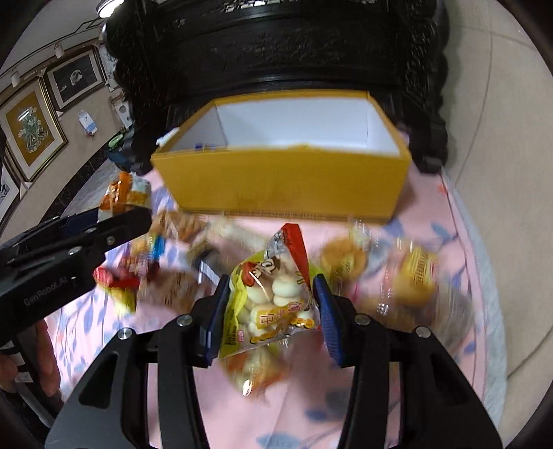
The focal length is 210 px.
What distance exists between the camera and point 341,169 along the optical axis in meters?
0.208

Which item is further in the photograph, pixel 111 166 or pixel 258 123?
pixel 111 166

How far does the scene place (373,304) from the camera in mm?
185

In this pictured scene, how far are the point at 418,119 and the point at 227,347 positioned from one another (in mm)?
463

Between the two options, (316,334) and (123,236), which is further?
(316,334)

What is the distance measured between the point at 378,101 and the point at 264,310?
505mm

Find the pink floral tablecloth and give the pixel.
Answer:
(459, 249)

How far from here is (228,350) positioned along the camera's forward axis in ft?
0.288

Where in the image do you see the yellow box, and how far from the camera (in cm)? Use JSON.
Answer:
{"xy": [283, 186], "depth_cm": 24.4}

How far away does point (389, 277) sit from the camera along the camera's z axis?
205 mm

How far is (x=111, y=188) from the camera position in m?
0.115

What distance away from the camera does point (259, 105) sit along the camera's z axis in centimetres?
37.6

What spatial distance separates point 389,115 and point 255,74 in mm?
328

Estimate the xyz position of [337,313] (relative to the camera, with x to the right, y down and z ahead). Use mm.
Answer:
(26, 36, 80)

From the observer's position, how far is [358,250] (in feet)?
0.727

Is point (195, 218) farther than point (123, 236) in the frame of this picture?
Yes

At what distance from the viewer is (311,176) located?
0.224 m

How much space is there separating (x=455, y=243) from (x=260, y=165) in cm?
29.8

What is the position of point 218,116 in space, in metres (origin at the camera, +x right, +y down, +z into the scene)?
(-0.122, -0.240, 0.408)
